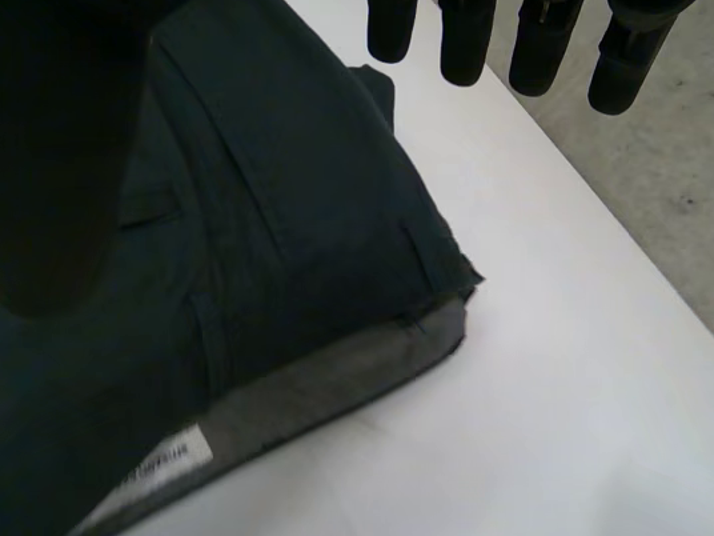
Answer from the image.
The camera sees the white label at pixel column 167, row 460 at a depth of 9.9in.
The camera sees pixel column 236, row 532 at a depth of 9.7in.
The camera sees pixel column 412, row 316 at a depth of 14.2in.
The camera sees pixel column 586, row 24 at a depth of 25.3in.
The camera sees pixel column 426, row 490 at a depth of 12.0in.
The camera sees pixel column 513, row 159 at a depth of 24.0in.
